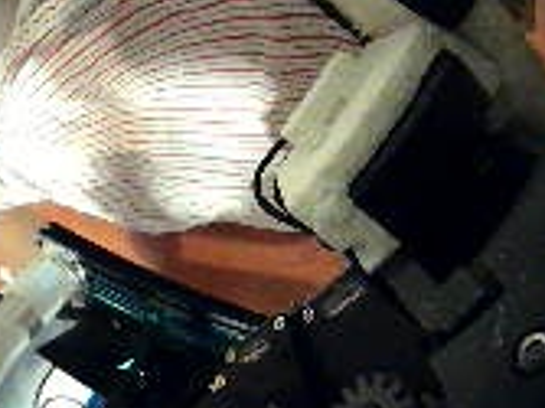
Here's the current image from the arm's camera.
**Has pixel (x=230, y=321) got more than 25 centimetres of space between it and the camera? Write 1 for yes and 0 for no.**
1

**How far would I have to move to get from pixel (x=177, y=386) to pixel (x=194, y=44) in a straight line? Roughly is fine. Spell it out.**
fifty-nine centimetres

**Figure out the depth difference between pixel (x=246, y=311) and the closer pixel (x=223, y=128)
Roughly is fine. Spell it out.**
twenty-four centimetres

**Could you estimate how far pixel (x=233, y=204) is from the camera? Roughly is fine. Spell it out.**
nineteen centimetres

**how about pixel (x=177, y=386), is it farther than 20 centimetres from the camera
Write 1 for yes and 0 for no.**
1

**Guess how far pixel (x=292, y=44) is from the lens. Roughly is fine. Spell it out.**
thirteen centimetres

